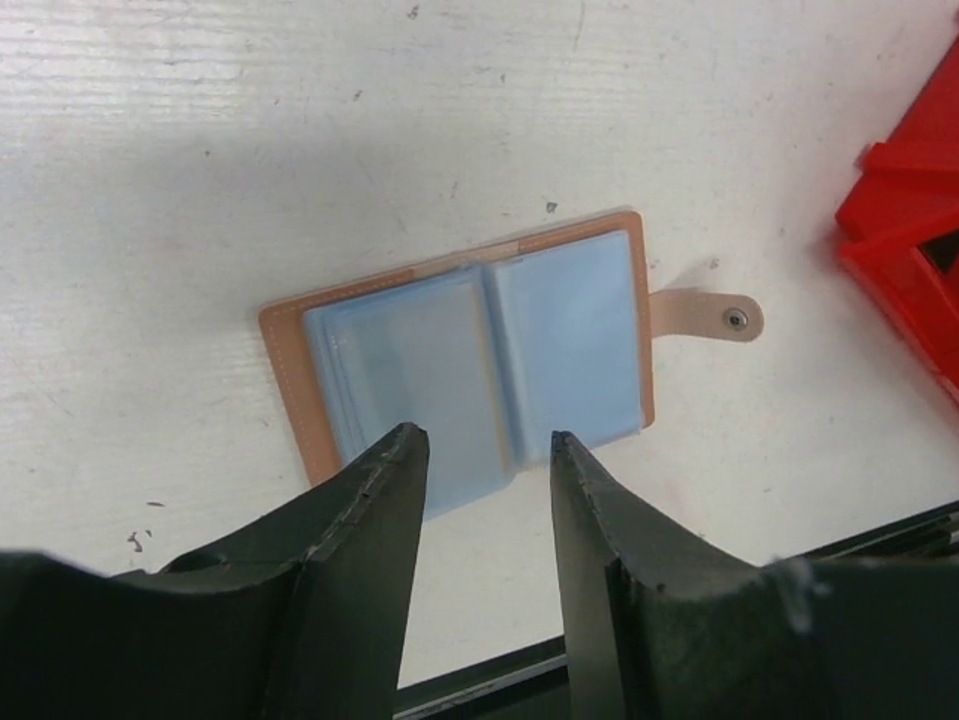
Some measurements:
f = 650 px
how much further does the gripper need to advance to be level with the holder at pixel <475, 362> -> roughly 8.4cm
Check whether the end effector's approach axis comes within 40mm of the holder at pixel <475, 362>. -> no
